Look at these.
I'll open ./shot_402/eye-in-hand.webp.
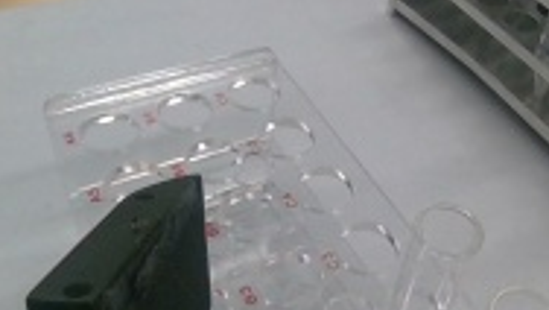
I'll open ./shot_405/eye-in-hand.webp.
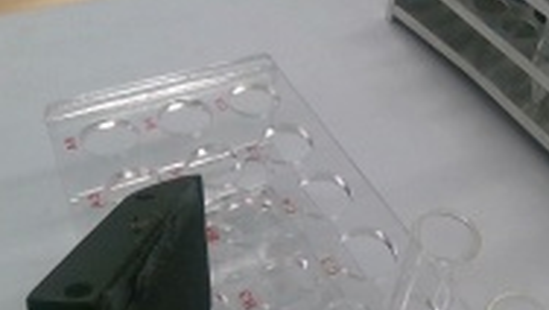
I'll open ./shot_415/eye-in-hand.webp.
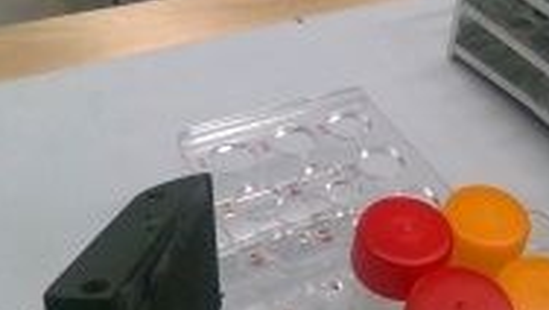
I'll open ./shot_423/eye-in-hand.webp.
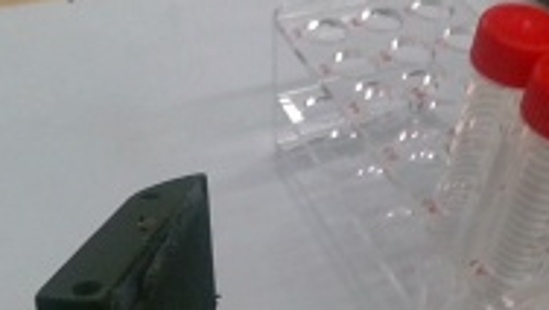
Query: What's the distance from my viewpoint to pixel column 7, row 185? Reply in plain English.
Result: The depth of pixel column 7, row 185 is 28.7 cm.
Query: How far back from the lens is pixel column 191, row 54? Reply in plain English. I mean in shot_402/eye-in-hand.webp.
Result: Pixel column 191, row 54 sits 35.0 cm from the camera.
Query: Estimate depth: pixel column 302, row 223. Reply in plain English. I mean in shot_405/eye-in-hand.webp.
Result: Along the camera's viewing axis, pixel column 302, row 223 is 18.1 cm out.
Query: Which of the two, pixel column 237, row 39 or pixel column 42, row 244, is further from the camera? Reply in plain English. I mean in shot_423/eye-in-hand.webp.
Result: Between pixel column 237, row 39 and pixel column 42, row 244, the object deeper in the scene is pixel column 237, row 39.
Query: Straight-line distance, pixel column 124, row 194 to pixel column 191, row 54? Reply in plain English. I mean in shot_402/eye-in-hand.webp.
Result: Pixel column 191, row 54 lies at a distance from pixel column 124, row 194 of about 17.7 cm.
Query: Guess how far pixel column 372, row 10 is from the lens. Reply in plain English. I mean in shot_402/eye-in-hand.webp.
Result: Looking through the camera, pixel column 372, row 10 is about 38.9 cm away.
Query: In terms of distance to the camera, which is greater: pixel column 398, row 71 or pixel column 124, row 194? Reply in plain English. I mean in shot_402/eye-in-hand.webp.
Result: Given pixel column 398, row 71 and pixel column 124, row 194, the farther one from the lens is pixel column 398, row 71.
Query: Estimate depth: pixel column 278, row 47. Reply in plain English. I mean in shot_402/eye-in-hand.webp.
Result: Looking through the camera, pixel column 278, row 47 is about 35.7 cm away.
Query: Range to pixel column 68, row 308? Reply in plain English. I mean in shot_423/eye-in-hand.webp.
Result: Seen from the camera, pixel column 68, row 308 lies at a depth of 6.8 cm.
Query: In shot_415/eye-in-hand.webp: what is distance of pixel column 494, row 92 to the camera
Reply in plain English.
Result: The range from the camera to pixel column 494, row 92 is 38.9 cm.
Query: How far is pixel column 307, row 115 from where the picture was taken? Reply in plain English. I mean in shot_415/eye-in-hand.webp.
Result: The distance from the camera to pixel column 307, row 115 comes out to 25.0 cm.
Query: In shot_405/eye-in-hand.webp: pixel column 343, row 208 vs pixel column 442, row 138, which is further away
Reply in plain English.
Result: Of pixel column 343, row 208 and pixel column 442, row 138, the more remote from the camera is pixel column 442, row 138.
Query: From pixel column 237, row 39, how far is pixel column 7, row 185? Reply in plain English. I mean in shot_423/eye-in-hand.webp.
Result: Taking depth into account, pixel column 237, row 39 and pixel column 7, row 185 are 14.9 cm apart.
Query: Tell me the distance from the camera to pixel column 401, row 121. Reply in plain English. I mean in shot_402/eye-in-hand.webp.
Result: The camera sees pixel column 401, row 121 at a depth of 31.7 cm.
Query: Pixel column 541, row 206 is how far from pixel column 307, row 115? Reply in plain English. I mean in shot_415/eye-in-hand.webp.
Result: In the real scene, pixel column 307, row 115 and pixel column 541, row 206 are separated by 14.4 cm, point to point.
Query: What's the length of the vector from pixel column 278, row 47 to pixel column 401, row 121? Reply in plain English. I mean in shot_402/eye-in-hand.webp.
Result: Pixel column 278, row 47 and pixel column 401, row 121 sit about 8.4 cm from each other.
